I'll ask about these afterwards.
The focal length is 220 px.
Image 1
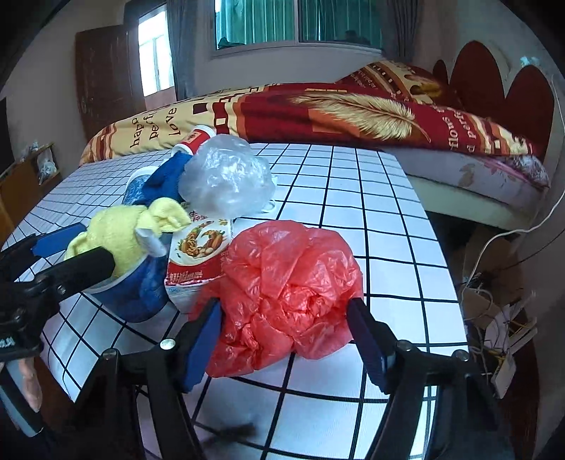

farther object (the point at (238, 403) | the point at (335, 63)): the point at (335, 63)
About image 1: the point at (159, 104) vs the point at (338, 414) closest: the point at (338, 414)
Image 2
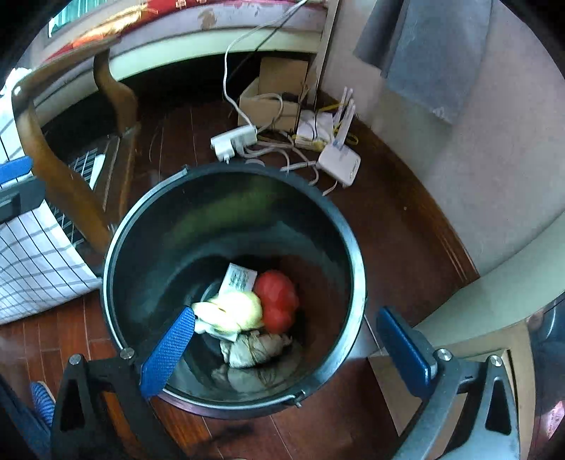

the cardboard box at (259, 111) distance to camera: 59 cm
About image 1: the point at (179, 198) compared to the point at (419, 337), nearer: the point at (419, 337)
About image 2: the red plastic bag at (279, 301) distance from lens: 34 cm
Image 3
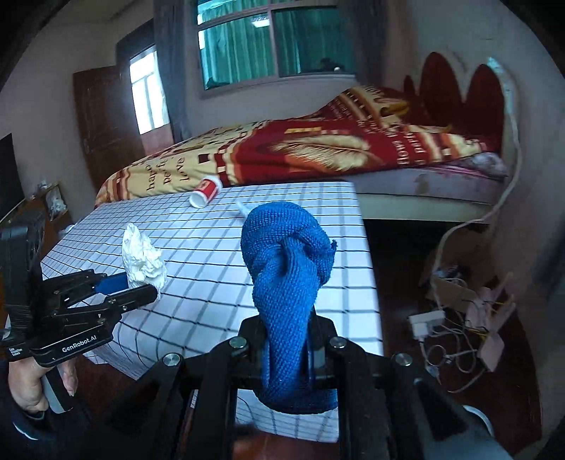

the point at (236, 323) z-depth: 24 cm
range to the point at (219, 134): 127 cm
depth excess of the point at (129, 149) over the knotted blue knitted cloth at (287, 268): 196 cm
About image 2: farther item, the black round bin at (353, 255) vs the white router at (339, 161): the white router
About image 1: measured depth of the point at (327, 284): 10 cm
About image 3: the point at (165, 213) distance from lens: 55 cm
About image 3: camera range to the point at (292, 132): 82 cm
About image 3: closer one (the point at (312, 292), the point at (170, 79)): the point at (312, 292)
